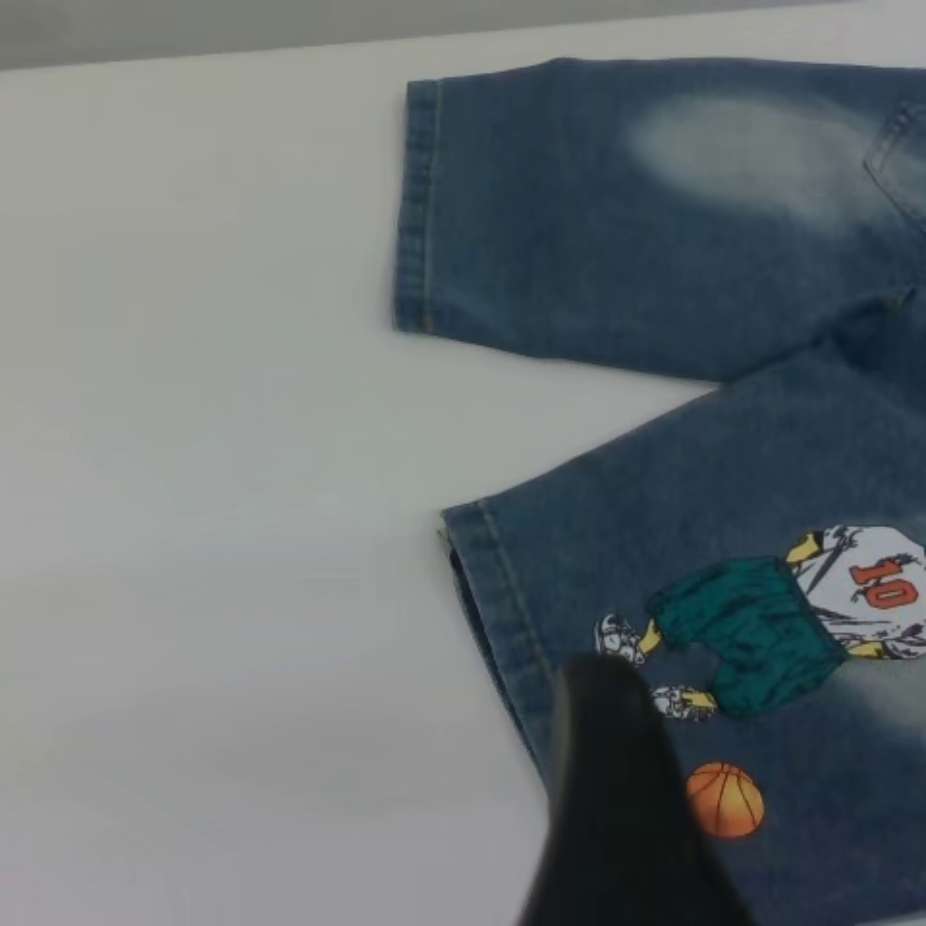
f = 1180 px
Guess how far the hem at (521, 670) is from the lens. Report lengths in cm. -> about 46.2 centimetres
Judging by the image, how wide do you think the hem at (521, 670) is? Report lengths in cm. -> about 2.2 centimetres
